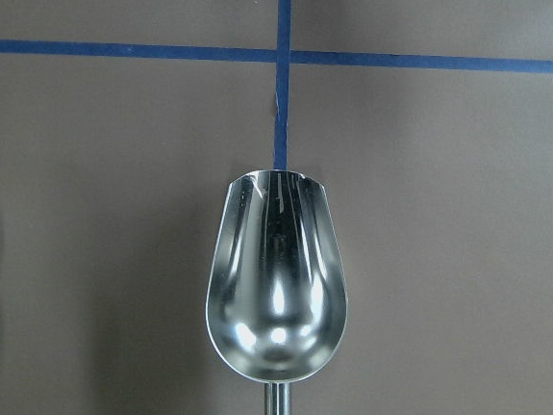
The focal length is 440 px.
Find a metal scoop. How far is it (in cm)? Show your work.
Position in the image: (276, 295)
Edge pixels: (208, 294), (345, 294)
Size in pixels = 345 - 208 = 137 px
True size ≈ 9.9 cm
Distance = focal length · true size / size in pixels = 440 · 9.9 / 137 = 31.8 cm
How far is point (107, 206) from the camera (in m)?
0.338
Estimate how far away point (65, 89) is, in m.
0.339
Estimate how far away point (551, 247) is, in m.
0.355
